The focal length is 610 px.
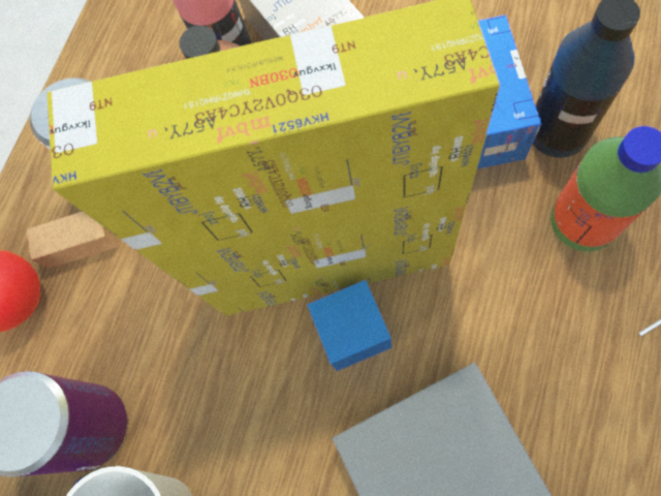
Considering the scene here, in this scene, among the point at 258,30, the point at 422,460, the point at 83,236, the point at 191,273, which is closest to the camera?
the point at 191,273

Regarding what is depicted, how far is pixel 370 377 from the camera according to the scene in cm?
53.5

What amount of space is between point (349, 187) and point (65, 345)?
0.36 m

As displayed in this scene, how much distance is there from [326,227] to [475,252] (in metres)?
0.21

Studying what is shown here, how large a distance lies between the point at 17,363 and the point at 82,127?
370mm

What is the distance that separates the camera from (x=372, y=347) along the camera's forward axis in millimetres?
497

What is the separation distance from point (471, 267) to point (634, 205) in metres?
0.15

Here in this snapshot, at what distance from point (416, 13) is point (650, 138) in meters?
0.22

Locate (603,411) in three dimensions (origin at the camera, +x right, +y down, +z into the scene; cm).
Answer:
(23.0, 13.8, 50.5)

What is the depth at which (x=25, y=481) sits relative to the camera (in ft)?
1.77

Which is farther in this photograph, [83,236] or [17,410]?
[83,236]

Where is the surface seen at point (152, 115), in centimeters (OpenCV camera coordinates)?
(-8.5, -6.3, 29.2)

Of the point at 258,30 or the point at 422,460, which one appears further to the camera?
the point at 258,30

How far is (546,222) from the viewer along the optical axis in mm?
560

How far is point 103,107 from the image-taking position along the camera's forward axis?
296 mm

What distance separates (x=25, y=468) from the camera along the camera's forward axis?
1.427 ft

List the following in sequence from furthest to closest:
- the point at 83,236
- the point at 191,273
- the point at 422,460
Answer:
the point at 83,236, the point at 422,460, the point at 191,273

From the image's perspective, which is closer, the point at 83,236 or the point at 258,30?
the point at 83,236

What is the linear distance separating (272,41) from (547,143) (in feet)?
1.15

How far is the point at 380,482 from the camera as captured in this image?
46.8cm

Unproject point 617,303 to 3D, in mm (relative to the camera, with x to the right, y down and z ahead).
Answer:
(254, 49, 531)

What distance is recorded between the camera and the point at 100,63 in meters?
0.67

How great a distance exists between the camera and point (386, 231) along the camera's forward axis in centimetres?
43.7
